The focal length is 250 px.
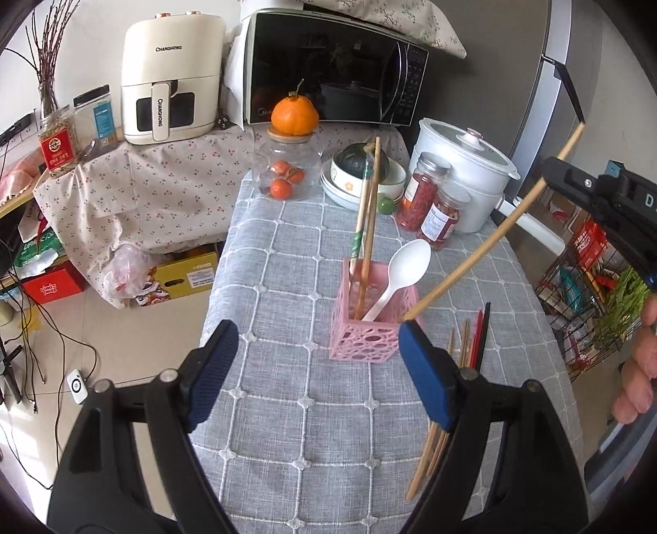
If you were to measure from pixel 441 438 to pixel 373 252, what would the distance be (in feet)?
0.966

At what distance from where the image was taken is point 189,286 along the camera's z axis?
0.622 meters

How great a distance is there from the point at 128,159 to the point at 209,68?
254 millimetres

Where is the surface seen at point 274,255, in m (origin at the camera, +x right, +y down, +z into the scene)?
(-0.062, -0.004, 0.368)

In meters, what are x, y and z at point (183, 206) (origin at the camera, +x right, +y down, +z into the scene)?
(-0.314, -0.122, 0.524)

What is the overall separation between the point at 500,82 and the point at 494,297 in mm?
591

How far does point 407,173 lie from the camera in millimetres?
498

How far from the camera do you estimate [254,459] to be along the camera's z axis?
0.592 feet

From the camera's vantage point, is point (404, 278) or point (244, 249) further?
point (244, 249)

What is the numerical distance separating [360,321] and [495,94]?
739 mm

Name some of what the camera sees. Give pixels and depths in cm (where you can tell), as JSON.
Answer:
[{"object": "wooden chopstick", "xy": [488, 242]}, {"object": "grey checked tablecloth", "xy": [287, 254], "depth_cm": 37.5}, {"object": "white spoon", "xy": [400, 275], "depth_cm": 23.9}]

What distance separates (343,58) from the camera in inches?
16.11

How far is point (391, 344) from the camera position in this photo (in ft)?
0.774

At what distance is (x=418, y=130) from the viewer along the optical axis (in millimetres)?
699

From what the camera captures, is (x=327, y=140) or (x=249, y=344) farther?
(x=327, y=140)

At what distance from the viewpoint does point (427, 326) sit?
12.47 inches

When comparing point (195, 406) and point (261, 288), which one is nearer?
point (195, 406)

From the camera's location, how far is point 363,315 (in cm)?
25.6
